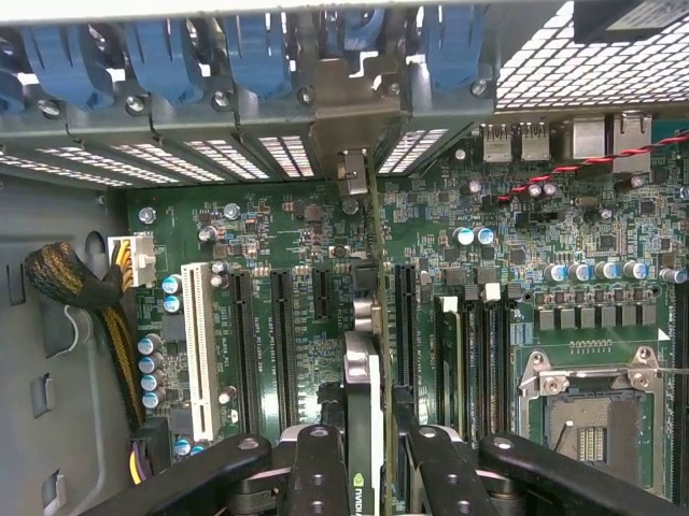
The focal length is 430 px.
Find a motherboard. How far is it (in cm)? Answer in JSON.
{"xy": [532, 303], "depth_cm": 21.4}
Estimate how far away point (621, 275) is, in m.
0.214
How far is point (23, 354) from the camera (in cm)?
14.7
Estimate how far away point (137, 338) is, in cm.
21.0
